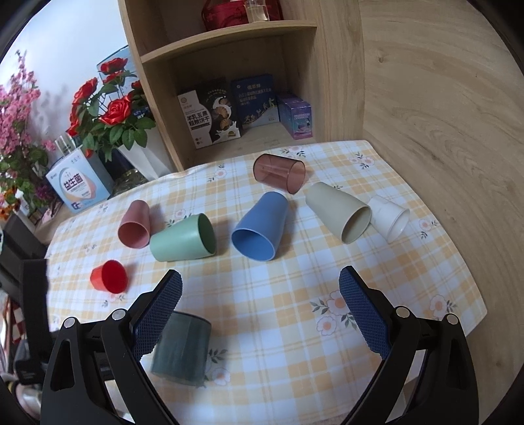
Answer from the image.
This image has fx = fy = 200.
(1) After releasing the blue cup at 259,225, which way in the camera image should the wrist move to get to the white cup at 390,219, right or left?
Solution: right
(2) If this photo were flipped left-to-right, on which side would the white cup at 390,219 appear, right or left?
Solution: left
